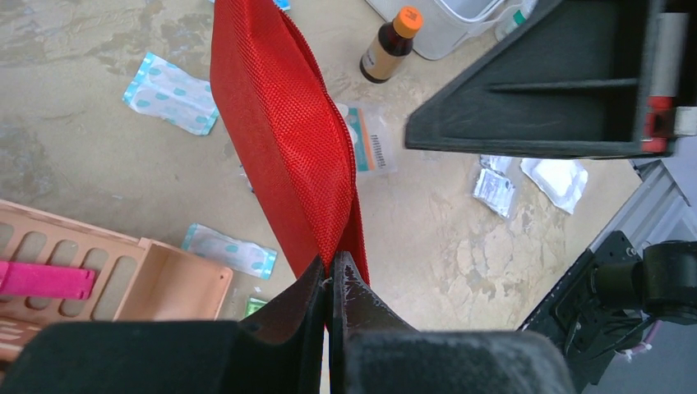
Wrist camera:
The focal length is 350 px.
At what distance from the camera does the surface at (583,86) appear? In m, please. Somewhere near 0.122 meters.
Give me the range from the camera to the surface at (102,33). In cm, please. About 35.4 centimeters from the camera.
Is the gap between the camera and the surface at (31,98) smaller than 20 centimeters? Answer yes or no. no
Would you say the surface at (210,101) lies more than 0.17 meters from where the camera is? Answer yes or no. yes
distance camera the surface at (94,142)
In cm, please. Roughly 32.9 centimeters.
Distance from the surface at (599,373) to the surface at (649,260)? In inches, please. Roughly 6.6 inches.
